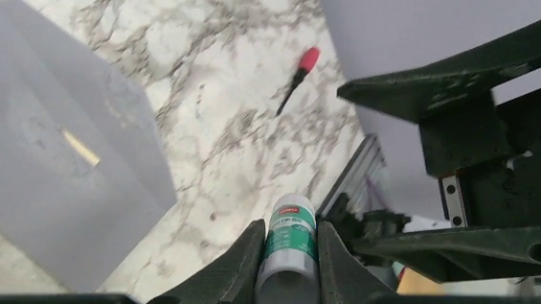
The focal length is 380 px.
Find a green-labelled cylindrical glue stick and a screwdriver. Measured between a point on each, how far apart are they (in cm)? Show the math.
Green-labelled cylindrical glue stick: at (288, 277), depth ≈ 9.5 cm
Screwdriver: at (309, 58), depth ≈ 63.7 cm
Difference in the image plane ≈ 23.4 cm
Depth difference = 63.7 - 9.5 = 54.2 cm
Straight-line distance = √(difference in the image plane² + depth difference²) = √(23.4² + 54.2²) = 59.0 cm
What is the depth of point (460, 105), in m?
0.225
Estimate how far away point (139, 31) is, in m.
0.385
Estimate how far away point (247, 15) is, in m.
0.533
